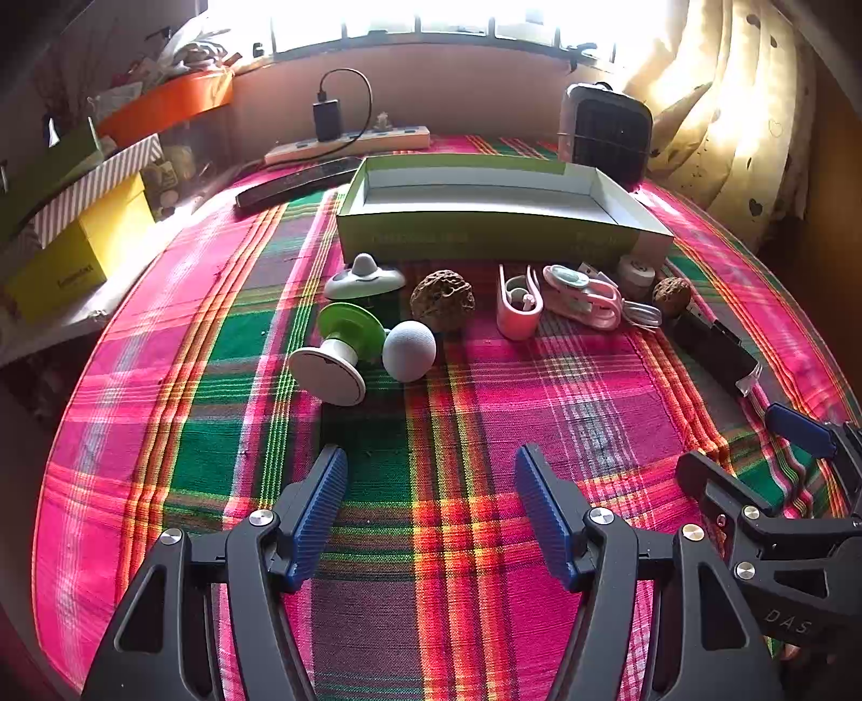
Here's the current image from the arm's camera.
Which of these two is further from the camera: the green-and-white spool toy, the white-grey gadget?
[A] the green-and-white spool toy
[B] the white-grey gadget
B
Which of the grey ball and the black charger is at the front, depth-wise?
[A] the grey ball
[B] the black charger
A
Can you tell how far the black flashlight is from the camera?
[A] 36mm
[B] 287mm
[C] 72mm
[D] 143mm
D
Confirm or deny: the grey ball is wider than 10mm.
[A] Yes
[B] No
A
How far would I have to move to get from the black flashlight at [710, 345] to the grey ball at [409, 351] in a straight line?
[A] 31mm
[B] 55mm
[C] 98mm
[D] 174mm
D
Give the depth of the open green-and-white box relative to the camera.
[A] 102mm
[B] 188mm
B
